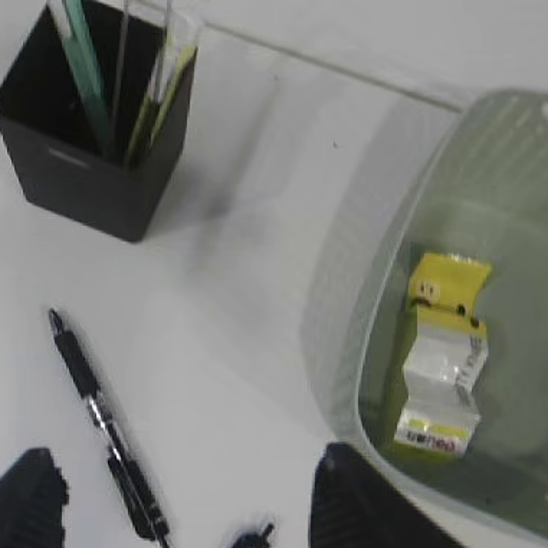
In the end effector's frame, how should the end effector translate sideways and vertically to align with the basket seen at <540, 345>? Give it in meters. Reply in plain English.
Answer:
To line the gripper up with the basket seen at <540, 345> in its own frame, it should move 0.208 meters to the right and 0.109 meters down.
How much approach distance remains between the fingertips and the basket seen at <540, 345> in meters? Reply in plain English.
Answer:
The along-axis distance from the fingertips to the basket seen at <540, 345> works out to 0.257 meters.
